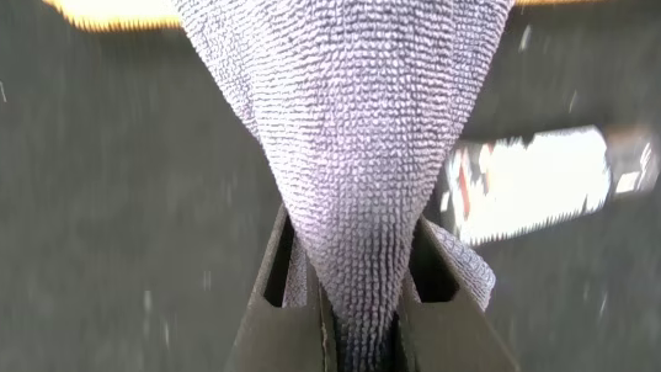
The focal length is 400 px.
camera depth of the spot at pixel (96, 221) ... 24 cm
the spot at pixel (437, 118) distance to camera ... 7 cm
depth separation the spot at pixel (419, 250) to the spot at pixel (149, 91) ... 15 cm
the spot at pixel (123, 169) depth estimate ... 25 cm
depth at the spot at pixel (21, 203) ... 24 cm
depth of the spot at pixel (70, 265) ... 24 cm
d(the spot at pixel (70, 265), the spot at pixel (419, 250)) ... 24 cm
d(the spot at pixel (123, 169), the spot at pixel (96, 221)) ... 4 cm
